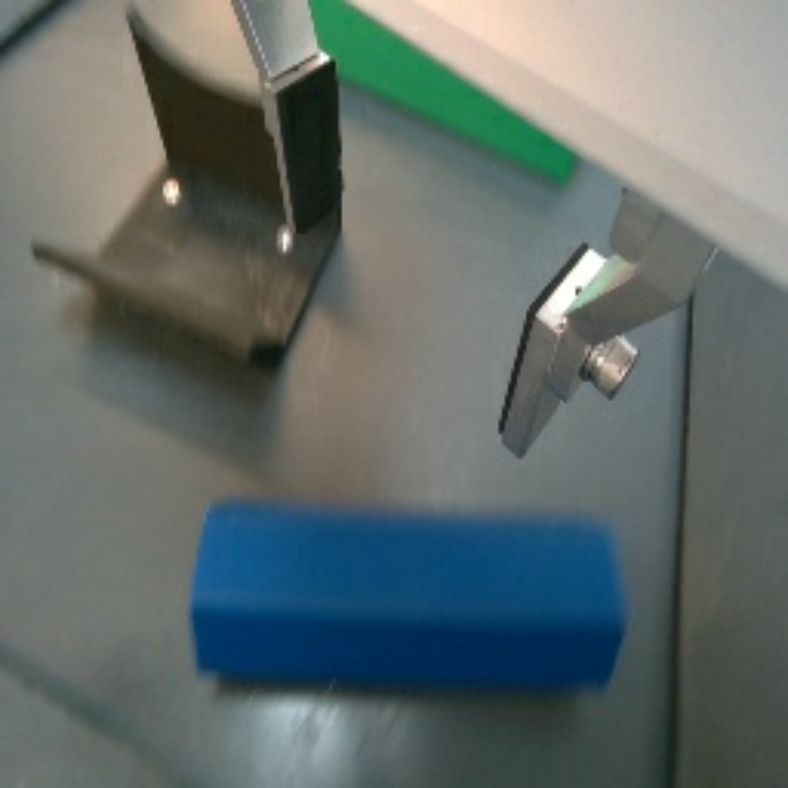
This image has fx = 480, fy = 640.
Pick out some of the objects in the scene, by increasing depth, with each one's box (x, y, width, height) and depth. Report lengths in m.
blue rectangular block: [191, 502, 434, 188], 0.161 m
black metal bracket: [34, 12, 308, 348], 0.275 m
green block: [311, 0, 265, 182], 0.340 m

